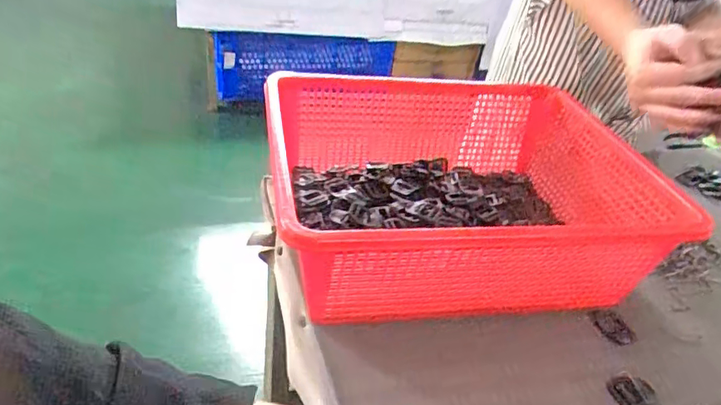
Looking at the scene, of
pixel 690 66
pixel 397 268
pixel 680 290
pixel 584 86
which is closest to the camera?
pixel 397 268

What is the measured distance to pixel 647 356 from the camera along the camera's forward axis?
1.667 feet

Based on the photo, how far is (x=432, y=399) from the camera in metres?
0.441

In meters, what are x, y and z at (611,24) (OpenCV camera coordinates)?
(0.382, -0.270, 0.802)

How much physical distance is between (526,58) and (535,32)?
51 millimetres

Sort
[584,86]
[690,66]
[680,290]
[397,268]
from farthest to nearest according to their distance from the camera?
[584,86]
[680,290]
[690,66]
[397,268]

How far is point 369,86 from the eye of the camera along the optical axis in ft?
2.181

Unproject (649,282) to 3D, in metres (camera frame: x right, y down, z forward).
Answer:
(0.325, 0.090, 0.591)

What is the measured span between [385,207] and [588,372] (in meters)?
0.269

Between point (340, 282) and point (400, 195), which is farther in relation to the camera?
point (400, 195)

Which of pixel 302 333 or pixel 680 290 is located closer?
pixel 302 333

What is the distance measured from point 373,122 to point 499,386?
0.381m

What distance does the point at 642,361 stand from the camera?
502 mm

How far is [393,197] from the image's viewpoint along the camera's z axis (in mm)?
632

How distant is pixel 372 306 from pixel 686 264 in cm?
41.6

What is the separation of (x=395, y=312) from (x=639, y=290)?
288 millimetres

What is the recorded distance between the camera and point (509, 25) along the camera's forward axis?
0.963 m

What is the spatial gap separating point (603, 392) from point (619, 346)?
2.60 inches

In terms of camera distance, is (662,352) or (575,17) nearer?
(662,352)

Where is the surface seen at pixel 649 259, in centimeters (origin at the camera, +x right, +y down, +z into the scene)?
(27.1, 5.4, 49.3)

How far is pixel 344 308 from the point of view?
47.0 centimetres

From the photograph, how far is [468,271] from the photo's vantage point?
45.4 cm

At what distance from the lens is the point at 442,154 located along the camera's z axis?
75.6 cm
